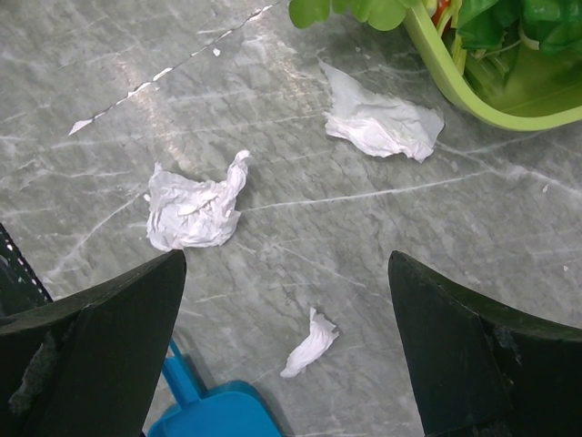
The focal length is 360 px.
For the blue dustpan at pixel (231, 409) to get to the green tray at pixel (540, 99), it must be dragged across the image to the right.
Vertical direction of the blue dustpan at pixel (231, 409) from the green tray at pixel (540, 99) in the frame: down
